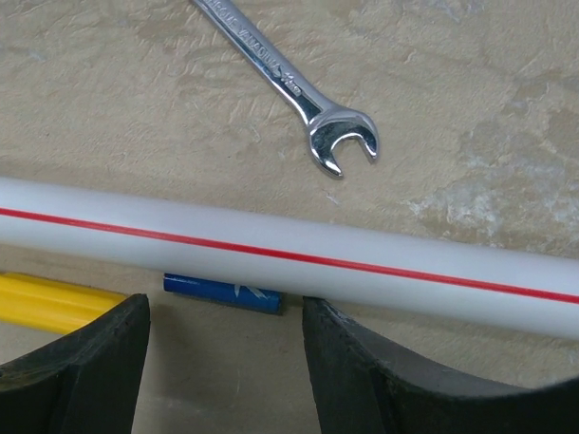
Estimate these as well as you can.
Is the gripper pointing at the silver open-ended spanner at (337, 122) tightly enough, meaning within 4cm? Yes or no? no
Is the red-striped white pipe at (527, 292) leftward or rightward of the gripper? right
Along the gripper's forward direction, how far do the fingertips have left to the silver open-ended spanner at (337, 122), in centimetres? around 4.8cm
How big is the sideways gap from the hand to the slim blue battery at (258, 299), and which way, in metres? right by 0.012m
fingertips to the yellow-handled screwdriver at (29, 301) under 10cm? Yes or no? yes
